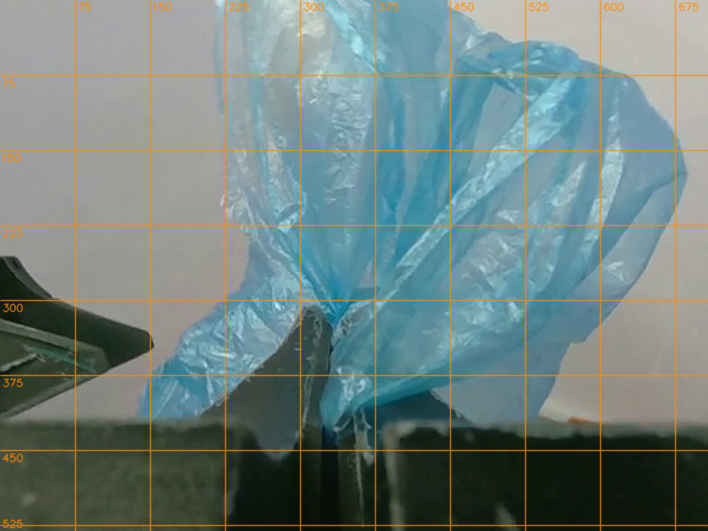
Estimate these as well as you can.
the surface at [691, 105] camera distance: 643 millimetres
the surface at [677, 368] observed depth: 797 millimetres
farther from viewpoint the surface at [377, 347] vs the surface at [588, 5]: the surface at [588, 5]
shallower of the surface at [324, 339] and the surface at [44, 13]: the surface at [324, 339]
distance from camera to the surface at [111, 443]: 33 millimetres
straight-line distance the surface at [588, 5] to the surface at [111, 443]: 739 millimetres
